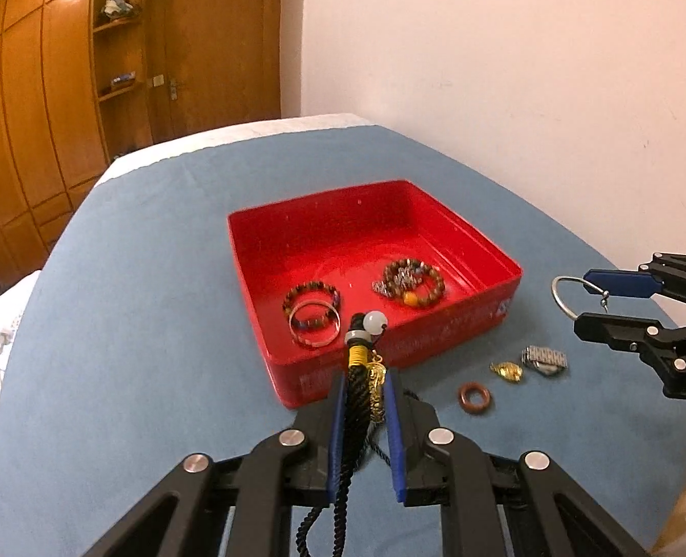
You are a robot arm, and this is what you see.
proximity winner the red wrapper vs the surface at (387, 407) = Not in the image
